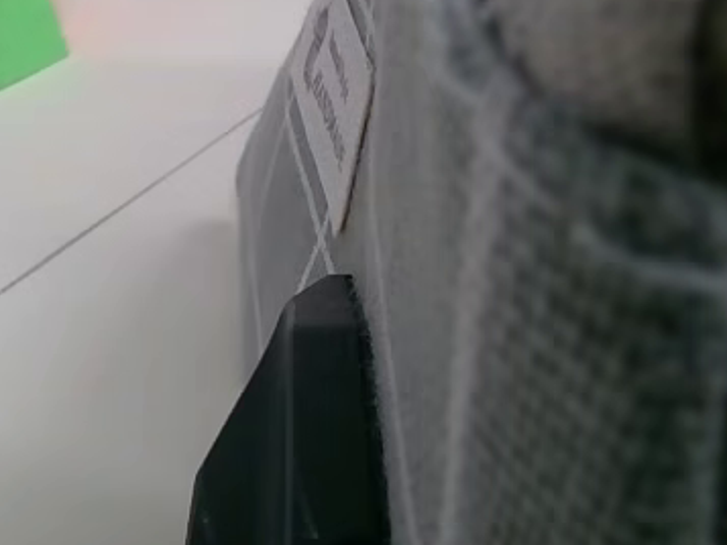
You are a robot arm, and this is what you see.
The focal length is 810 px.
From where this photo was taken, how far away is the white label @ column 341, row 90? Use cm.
11.0 centimetres.
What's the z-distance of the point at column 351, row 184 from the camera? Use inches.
That's 4.0 inches.
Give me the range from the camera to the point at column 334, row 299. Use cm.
About 8.3 centimetres from the camera.
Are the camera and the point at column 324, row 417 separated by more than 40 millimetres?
yes
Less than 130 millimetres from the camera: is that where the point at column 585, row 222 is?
yes
